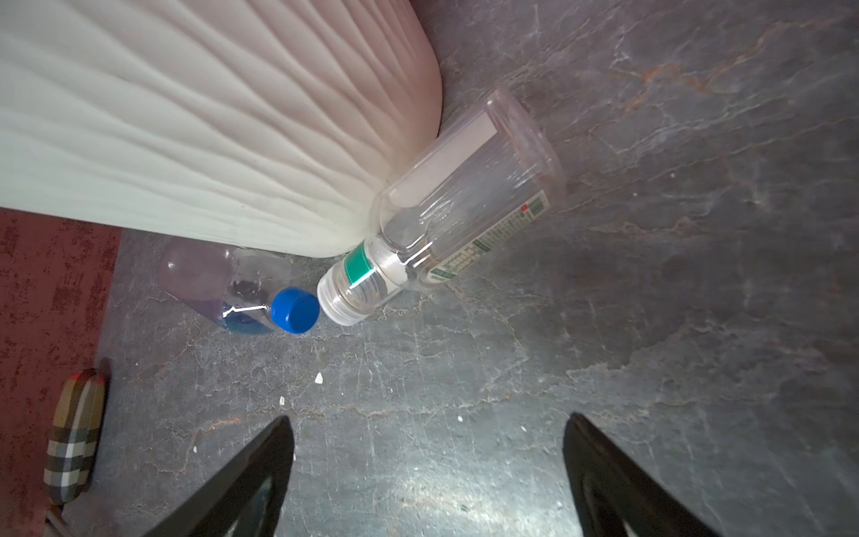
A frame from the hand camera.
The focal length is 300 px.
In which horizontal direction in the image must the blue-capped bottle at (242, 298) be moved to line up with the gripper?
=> right
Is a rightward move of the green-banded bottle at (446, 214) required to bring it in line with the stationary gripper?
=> No
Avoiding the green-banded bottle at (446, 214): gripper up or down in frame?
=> down
